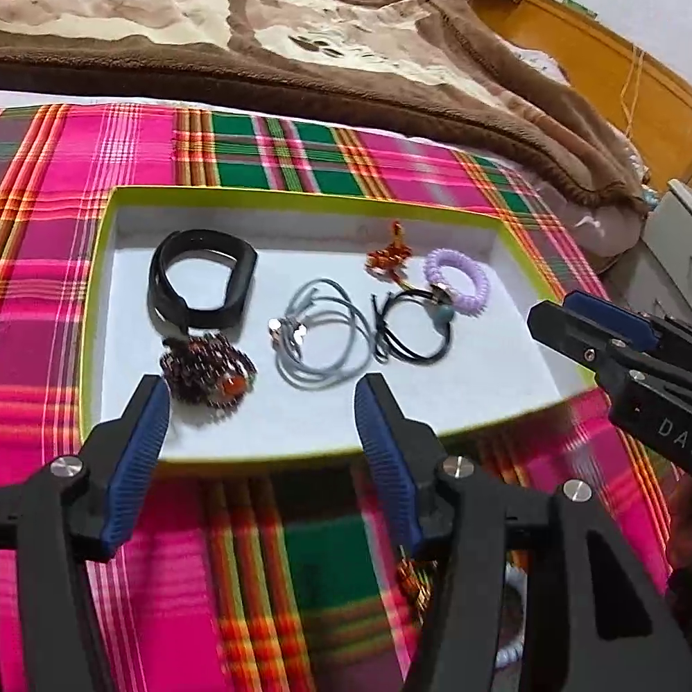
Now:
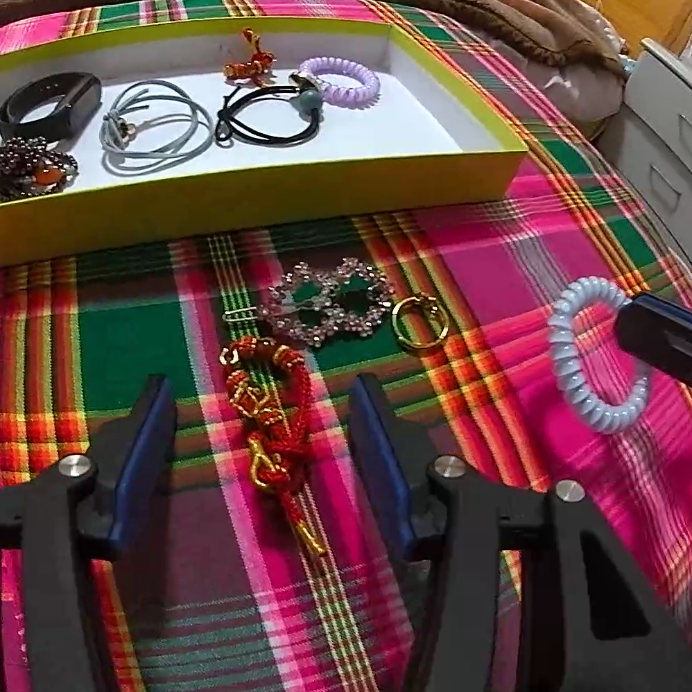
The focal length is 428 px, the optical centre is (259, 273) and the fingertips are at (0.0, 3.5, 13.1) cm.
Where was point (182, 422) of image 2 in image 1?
[369, 614]
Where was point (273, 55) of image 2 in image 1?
[411, 249]
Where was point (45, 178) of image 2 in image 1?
[231, 388]
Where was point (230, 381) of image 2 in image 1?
[406, 583]
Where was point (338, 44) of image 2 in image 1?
[454, 233]
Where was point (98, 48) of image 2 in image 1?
[248, 207]
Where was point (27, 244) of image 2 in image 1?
[225, 468]
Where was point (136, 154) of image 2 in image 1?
[312, 370]
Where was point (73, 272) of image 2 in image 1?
[271, 494]
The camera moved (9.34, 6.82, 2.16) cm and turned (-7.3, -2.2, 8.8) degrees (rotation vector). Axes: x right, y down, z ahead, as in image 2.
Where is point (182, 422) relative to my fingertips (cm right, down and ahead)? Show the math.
Same point in image 1: (369, 614)
Lens distortion: too large to triangulate
Estimated depth ≈ 12.2 cm
Right of the camera ≈ -2.3 cm
Down from the camera ≈ 4.5 cm
Offset = (right, down, depth) - fingertips = (-2.3, 4.5, 12.2) - (0.0, 3.5, 13.1) = (-2.3, 1.0, -0.9) cm
Between the fingers? maybe
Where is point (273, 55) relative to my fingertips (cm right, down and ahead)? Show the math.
Same point in image 1: (411, 249)
Lens distortion: significant, but it mostly cancels in the depth
Without the rotation = (411, 249) rotated by (7.3, 2.2, -8.8) degrees = (423, 168)
Disparity in x = 423 - 273 = 150 px
Pixels from centre = 423 - 259 = 164 px
Depth = (focal length * move right - pixels from centre * move ahead) / disparity = (428 * 9.34 - 164 * 2.16) / 150 = (3997.52 - 354.24) / 150 = 3643.28 / 150 = 24.3 cm
Right of the camera ≈ 0.9 cm
Down from the camera ≈ -13.7 cm
Offset = (right, down, depth) - fingertips = (0.9, -13.7, 24.3) - (0.0, 3.5, 13.1) = (0.9, -17.2, 11.2) cm
Between the fingers? no
